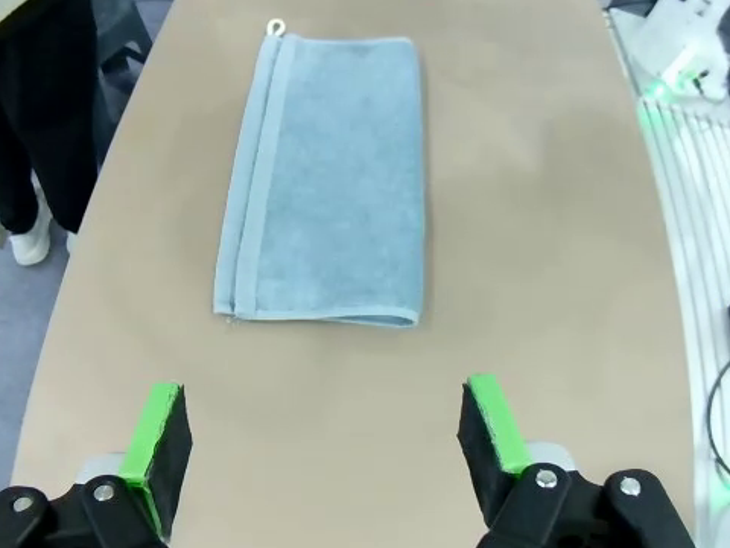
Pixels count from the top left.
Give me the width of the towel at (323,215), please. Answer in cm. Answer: 18.2 centimetres or so.
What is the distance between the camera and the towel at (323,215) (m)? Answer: Somewhere near 0.498 metres.
